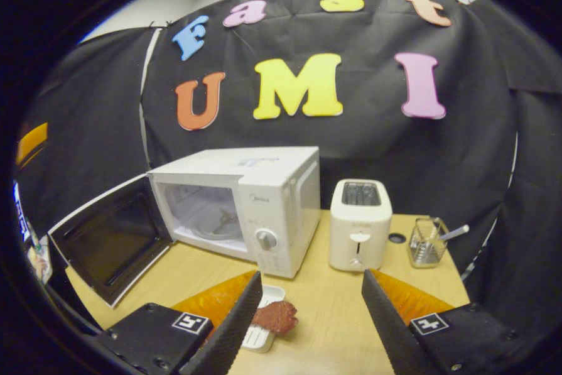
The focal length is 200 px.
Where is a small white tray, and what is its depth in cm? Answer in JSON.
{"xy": [261, 335], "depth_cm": 23.4}
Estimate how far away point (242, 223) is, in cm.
39.3
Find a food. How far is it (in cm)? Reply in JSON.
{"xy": [276, 316], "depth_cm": 22.7}
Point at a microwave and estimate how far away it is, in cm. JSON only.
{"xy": [255, 206], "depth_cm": 32.6}
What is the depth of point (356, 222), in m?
0.361
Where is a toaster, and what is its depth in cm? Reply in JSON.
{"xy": [359, 225], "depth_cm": 36.2}
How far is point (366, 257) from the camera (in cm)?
38.9
